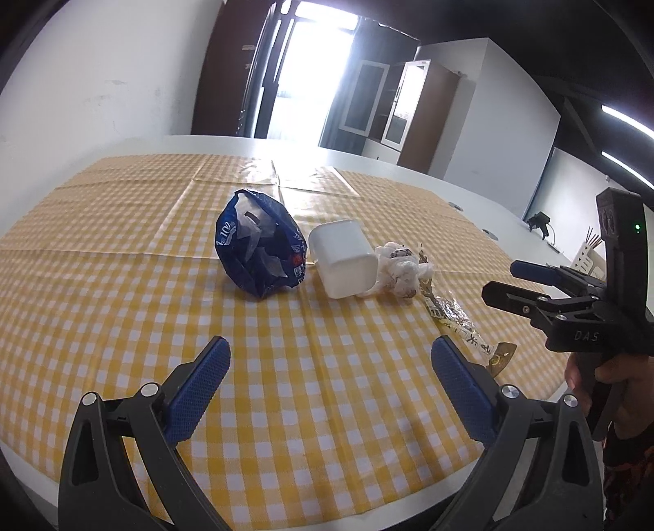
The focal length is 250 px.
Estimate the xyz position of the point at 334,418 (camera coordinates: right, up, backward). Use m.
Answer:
(0.004, -0.108, -0.163)

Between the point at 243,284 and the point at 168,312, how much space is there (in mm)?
82

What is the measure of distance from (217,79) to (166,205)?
2141mm

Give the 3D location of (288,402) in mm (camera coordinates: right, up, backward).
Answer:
(-30, -96, -166)

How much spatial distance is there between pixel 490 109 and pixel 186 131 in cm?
294.3

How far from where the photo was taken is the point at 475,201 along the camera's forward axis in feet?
3.676

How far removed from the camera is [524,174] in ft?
7.518

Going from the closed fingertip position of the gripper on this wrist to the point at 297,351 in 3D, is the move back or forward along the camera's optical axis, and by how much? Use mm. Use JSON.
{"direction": "forward", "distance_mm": 75}

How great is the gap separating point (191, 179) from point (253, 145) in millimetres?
466

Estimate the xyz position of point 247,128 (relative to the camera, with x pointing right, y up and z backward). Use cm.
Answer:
(-105.5, 182.5, -271.2)

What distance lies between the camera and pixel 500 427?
0.168 feet

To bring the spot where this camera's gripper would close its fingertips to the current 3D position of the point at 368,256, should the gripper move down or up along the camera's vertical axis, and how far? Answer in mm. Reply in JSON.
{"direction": "up", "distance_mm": 49}

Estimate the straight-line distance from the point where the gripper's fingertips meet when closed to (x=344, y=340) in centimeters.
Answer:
10.4

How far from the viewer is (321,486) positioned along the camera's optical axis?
118mm

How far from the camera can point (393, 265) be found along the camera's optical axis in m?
0.284

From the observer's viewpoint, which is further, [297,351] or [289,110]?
[289,110]

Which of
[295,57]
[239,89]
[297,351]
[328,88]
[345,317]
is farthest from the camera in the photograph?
[328,88]

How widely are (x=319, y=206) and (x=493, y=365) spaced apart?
39.5 centimetres

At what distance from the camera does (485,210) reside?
3.270ft

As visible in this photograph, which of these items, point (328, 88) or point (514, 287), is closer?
point (514, 287)

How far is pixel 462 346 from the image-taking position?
25.4cm

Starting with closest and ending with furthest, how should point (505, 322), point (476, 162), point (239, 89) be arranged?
point (505, 322)
point (239, 89)
point (476, 162)

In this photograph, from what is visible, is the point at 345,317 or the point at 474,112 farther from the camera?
the point at 474,112

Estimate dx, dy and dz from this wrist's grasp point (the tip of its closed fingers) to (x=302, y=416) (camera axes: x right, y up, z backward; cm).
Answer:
(-2.0, -6.9, -2.9)

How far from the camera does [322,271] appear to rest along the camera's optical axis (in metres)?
0.254

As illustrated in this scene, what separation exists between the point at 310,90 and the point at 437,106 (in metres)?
1.772

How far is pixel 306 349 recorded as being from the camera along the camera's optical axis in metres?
0.210
